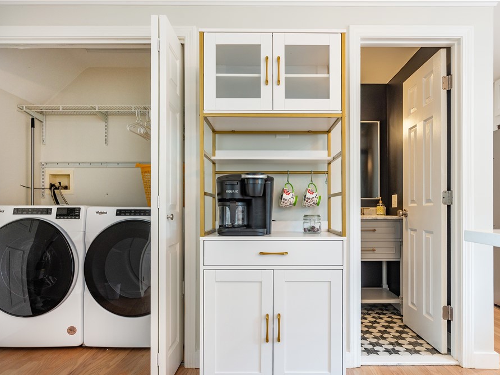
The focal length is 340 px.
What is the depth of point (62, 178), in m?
3.125
